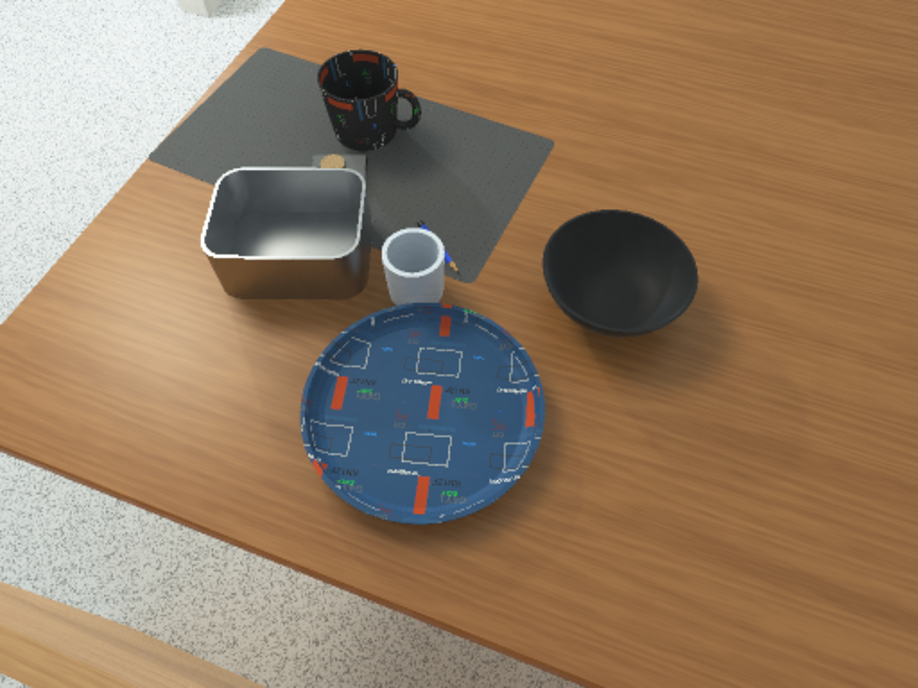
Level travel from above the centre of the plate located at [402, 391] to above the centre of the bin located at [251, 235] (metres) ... 0.23 m
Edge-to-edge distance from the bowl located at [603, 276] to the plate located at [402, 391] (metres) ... 0.05 m
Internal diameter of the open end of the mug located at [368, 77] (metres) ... 0.09 m
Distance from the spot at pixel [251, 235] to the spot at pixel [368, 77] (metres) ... 0.25 m
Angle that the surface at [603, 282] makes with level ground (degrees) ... 0°
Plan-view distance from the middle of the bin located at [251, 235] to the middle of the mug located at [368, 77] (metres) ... 0.20 m
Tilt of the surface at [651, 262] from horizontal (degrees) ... 48°
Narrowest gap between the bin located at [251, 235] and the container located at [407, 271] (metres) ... 0.02 m
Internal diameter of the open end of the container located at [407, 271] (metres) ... 0.05 m
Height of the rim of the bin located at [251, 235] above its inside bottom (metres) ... 0.06 m
